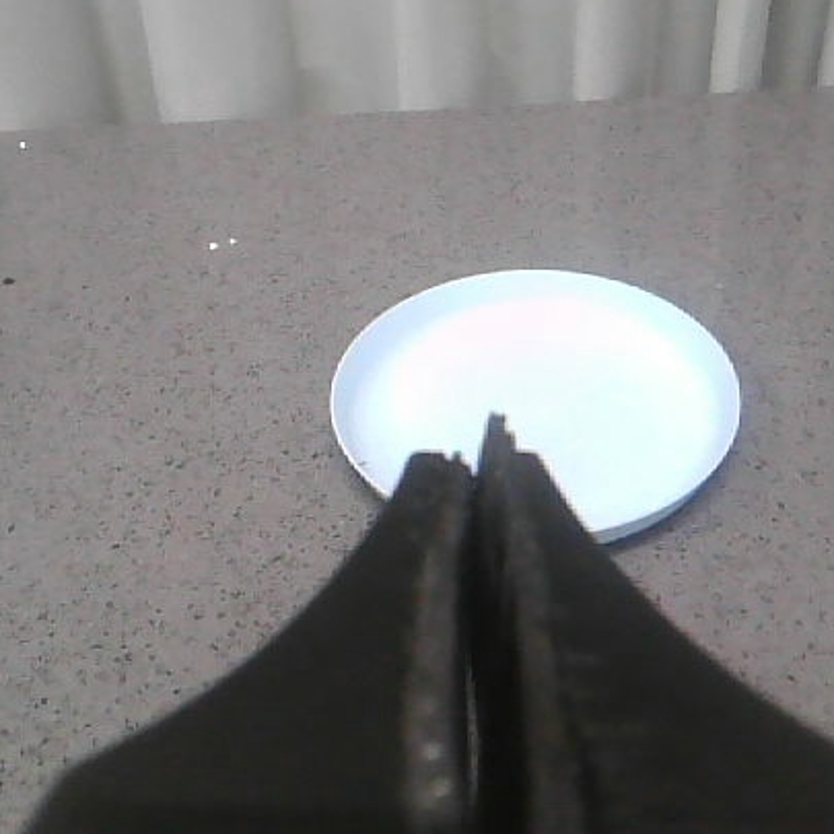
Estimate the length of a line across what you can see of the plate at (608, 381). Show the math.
True size: about 18.3 cm
Opposite edges: (344, 355), (731, 436)
Size in pixels = sqrt((731 - 344)^2 + (436 - 355)^2) = 395 px
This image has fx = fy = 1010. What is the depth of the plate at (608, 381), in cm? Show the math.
Depth = focal length * true size / size in pixels = 1010 * 18.3 / 395 = 46.8 cm
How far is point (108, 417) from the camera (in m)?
0.49
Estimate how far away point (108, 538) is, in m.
0.42
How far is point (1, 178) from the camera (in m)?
0.70
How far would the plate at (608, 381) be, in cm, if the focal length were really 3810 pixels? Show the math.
Depth = focal length * true size / size in pixels = 3810 * 18.3 / 395 = 176.5 cm
